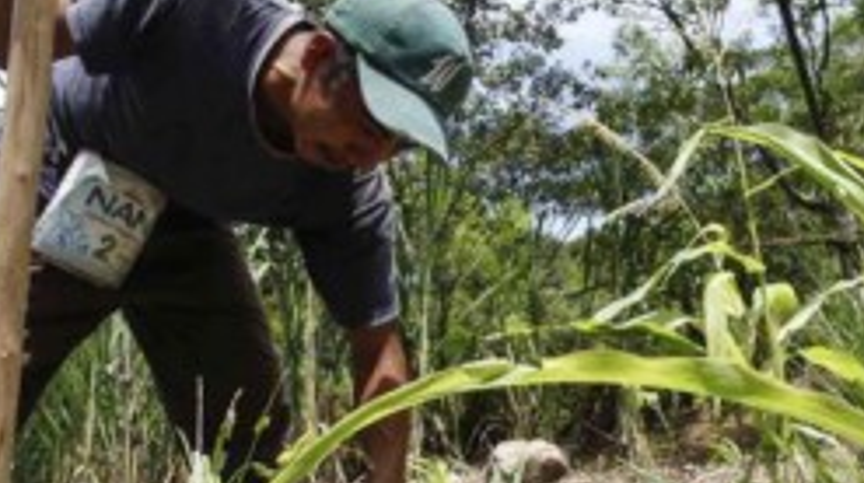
0.07 m of clearance, enough for the white plastic container seen at (96, 222)? Answer yes or no. No
What's the distance from my viewpoint to the white plastic container seen at (96, 222), in m? Roughly is fine. 2.2 m
